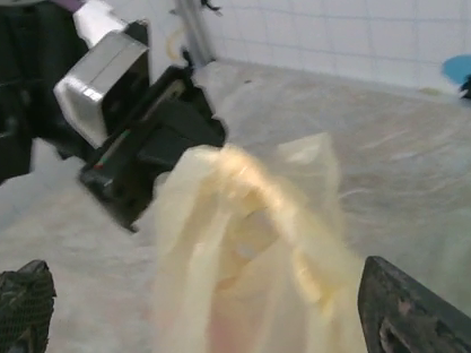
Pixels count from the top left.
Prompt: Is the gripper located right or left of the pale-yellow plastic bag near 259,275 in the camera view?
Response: left

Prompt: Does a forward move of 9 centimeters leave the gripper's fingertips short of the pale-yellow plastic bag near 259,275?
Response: yes

